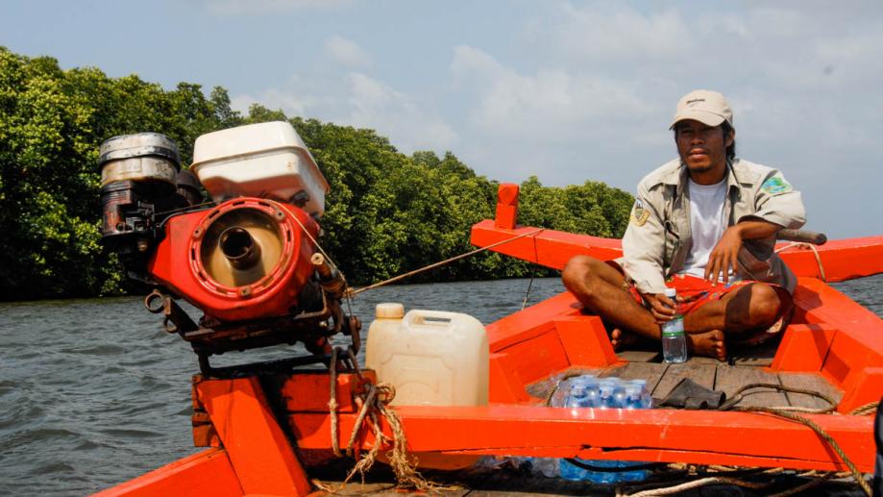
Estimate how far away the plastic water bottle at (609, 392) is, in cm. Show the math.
Opposite edges: (609, 377), (605, 408)
True size: about 11.9 cm
Size in pixels = sqrt((609 - 605)^2 + (408 - 377)^2) = 31 px
Focal length: about 810 px
Depth = focal length * true size / size in pixels = 810 * 11.9 / 31 = 310.9 cm
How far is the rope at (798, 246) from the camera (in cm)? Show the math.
Opposite edges: (777, 248), (826, 279)
True size: about 35.7 cm
Size in pixels = sqrt((826 - 777)^2 + (279 - 248)^2) = 58 px
Depth = focal length * true size / size in pixels = 810 * 35.7 / 58 = 498.6 cm
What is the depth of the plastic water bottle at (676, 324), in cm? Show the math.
Opposite edges: (668, 288), (676, 364)
True size: about 39.5 cm
Size in pixels = sqrt((676 - 668)^2 + (364 - 288)^2) = 76 px
Depth = focal length * true size / size in pixels = 810 * 39.5 / 76 = 421.0 cm
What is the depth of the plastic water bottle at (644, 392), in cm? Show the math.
Opposite edges: (642, 379), (644, 409)
True size: about 11.2 cm
Size in pixels = sqrt((644 - 642)^2 + (409 - 379)^2) = 30 px
Depth = focal length * true size / size in pixels = 810 * 11.2 / 30 = 302.4 cm
